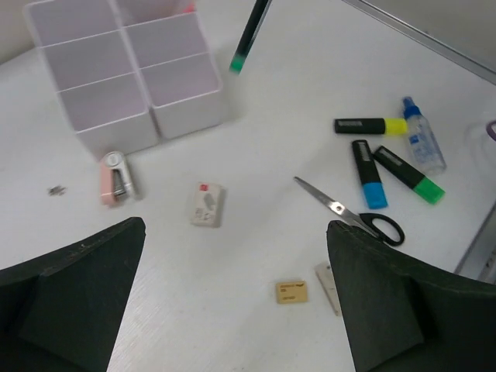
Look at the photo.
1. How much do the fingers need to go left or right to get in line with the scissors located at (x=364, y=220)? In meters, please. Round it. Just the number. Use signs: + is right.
+0.16
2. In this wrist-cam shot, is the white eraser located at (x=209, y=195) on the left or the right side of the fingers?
left
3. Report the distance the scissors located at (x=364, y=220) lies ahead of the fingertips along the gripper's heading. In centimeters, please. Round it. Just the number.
13
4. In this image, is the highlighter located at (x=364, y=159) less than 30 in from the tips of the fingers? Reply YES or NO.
YES.
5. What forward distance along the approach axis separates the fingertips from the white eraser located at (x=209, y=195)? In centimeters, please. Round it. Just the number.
15
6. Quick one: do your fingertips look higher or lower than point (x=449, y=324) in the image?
Higher.
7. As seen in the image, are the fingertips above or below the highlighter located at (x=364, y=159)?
Below.
